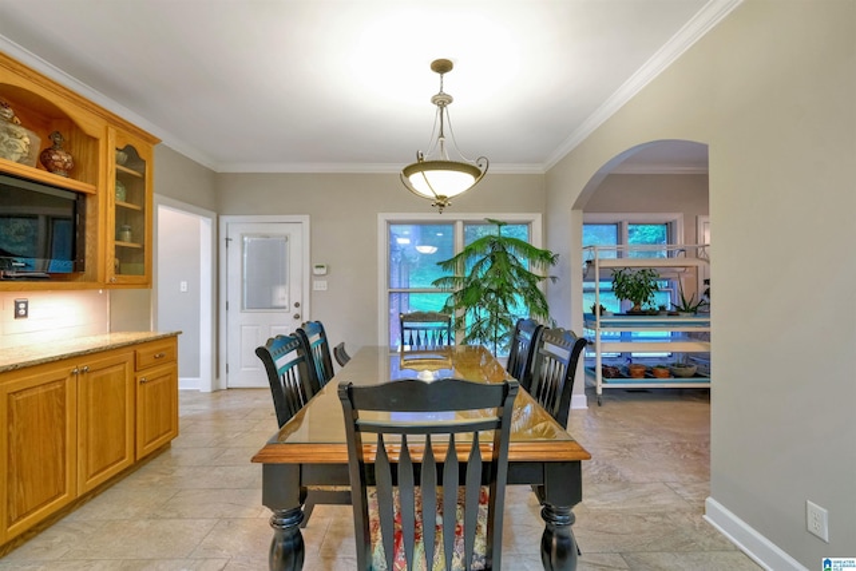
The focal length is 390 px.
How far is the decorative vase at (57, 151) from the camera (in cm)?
239.6
